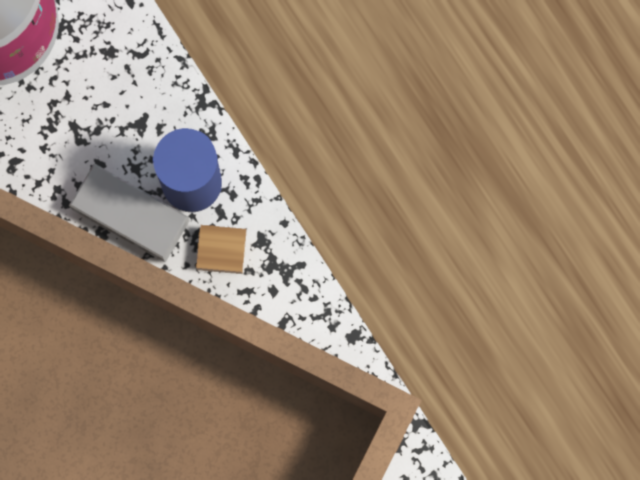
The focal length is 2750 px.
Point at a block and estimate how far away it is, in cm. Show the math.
Location: (129, 212)
Edges: (81, 185), (177, 239)
Size in the image = sqrt((177 - 81)^2 + (239 - 185)^2) = 110 px
Real size: about 5.5 cm
Depth = focal length * real size / size in the image = 2750 * 5.5 / 110 = 137.5 cm
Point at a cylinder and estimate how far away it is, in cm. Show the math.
Location: (188, 169)
Edges: (158, 177), (218, 162)
Size in the image = sqrt((218 - 158)^2 + (177 - 162)^2) = 62 px
Real size: about 2.9 cm
Depth = focal length * real size / size in the image = 2750 * 2.9 / 62 = 128.6 cm
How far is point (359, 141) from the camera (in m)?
2.146
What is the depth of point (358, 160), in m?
2.144
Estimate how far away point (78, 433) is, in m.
1.369
